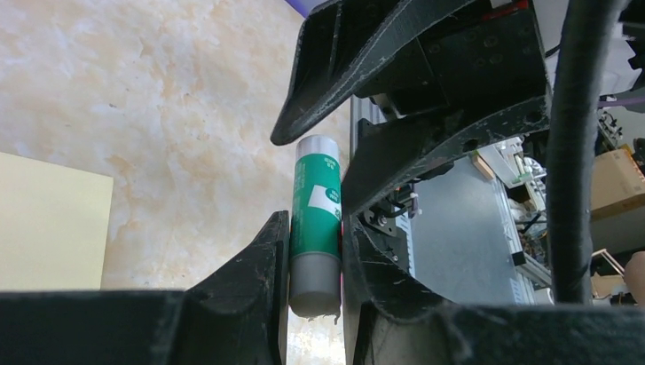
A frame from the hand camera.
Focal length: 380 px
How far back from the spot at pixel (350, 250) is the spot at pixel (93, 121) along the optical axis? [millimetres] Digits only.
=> 205
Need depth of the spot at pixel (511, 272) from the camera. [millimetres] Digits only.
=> 824
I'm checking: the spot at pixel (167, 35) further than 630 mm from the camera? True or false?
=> false
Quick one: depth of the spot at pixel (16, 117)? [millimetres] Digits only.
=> 272
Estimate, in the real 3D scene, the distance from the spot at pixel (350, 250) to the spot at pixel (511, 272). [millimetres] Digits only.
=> 835
